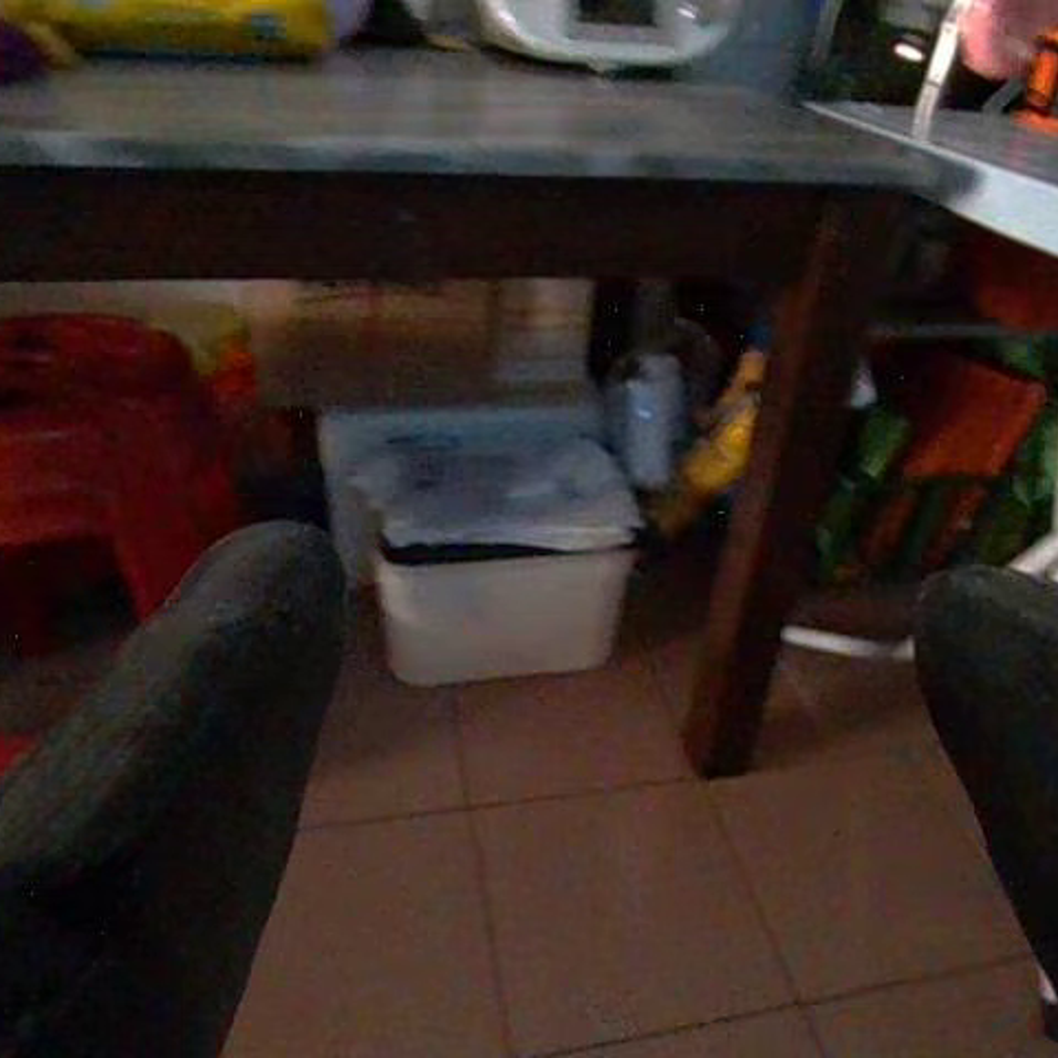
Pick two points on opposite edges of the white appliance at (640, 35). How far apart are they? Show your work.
True size ≈ 25.4 cm
Opposite edges: (483, 35), (726, 35)
Size in pixels = 726 - 483 = 243 px
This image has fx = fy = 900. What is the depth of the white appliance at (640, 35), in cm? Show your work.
Depth = focal length * true size / size in pixels = 900 * 25.4 / 243 = 94.1 cm
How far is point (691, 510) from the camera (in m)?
1.22
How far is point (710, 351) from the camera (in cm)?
116.0
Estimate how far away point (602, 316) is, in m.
1.32
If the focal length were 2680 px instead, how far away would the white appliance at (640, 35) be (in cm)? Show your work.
Depth = focal length * true size / size in pixels = 2680 * 25.4 / 243 = 280.1 cm
